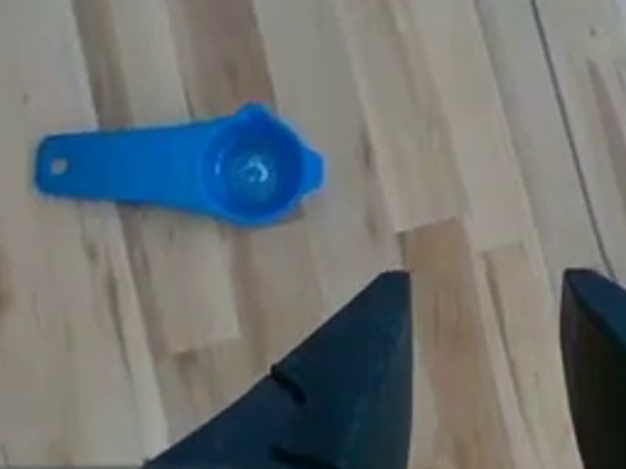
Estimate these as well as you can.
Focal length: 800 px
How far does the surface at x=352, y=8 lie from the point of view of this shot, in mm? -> The depth is 426 millimeters.
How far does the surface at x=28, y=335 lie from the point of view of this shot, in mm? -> The depth is 401 millimeters.
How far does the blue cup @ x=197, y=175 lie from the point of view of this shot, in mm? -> The depth is 390 millimeters.
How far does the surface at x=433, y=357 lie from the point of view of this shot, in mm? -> The depth is 423 millimeters.
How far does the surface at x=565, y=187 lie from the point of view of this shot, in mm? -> The depth is 435 millimeters.
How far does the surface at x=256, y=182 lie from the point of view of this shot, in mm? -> The depth is 402 millimeters.
